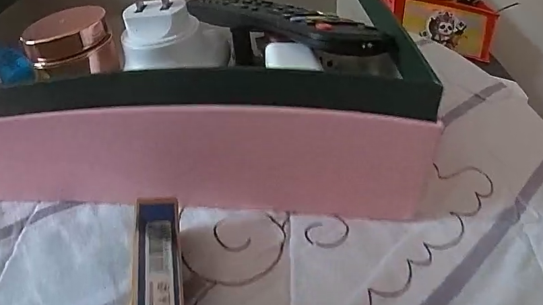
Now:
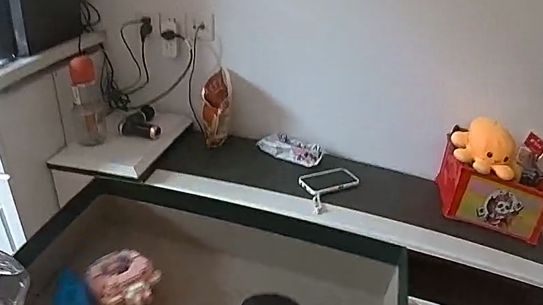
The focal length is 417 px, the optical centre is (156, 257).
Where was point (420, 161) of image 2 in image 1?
hidden
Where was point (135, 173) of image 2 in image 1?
hidden
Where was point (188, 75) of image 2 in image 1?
out of view
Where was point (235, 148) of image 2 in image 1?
hidden
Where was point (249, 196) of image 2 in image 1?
hidden
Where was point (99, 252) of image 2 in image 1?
hidden
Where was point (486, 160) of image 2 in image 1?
out of view
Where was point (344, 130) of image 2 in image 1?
out of view
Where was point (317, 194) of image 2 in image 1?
hidden
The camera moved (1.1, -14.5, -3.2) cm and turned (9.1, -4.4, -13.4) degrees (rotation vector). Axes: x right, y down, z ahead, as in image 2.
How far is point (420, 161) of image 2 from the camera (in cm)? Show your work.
In image 1: hidden, so can't triangulate
Depth ≈ 101.7 cm
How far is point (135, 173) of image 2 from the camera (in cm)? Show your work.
In image 1: hidden, so can't triangulate
Depth ≈ 103.8 cm
